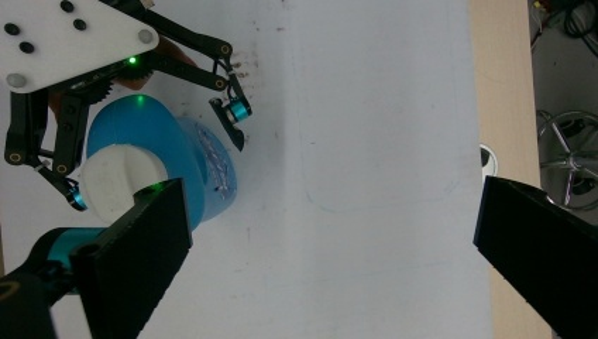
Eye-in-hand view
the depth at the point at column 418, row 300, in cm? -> 33.4
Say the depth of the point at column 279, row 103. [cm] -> 32.3
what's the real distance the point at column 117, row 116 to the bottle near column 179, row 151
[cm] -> 3.6
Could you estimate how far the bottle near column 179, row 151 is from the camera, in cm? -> 16.3
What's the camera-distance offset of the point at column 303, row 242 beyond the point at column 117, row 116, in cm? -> 16.5
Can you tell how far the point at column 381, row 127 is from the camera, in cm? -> 33.4
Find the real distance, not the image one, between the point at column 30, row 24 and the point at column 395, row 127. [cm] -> 30.2
